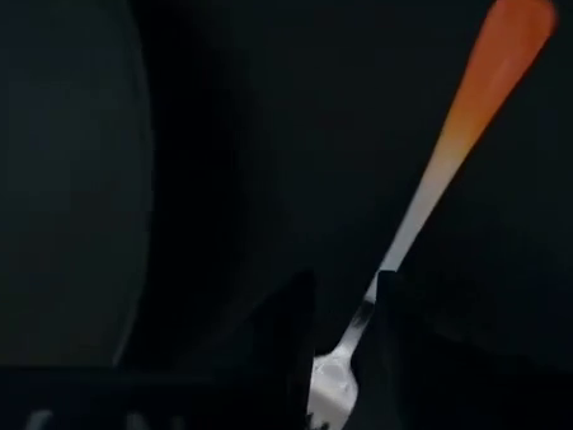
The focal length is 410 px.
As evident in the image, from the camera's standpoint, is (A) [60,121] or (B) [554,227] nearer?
(B) [554,227]

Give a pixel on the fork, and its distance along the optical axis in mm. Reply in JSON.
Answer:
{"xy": [423, 196], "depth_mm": 119}

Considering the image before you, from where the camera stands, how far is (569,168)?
0.347 ft

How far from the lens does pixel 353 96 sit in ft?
0.416

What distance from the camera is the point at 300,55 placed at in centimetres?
13.3

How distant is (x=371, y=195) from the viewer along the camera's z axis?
0.411 feet

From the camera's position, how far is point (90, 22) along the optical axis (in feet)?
0.541

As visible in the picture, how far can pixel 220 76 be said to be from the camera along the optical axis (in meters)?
0.143

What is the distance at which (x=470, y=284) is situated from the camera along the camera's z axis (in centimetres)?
11.4

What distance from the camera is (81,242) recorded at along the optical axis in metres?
0.166

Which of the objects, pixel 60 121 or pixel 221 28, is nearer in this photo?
pixel 221 28

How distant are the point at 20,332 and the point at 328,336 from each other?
133 mm

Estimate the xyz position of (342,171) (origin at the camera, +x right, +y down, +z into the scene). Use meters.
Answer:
(0.018, -0.014, 0.129)

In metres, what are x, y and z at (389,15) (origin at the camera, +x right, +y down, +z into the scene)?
(0.031, -0.060, 0.123)

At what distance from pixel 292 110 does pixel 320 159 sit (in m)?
0.019

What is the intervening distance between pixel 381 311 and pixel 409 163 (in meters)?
0.045

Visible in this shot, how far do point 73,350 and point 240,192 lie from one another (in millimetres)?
96
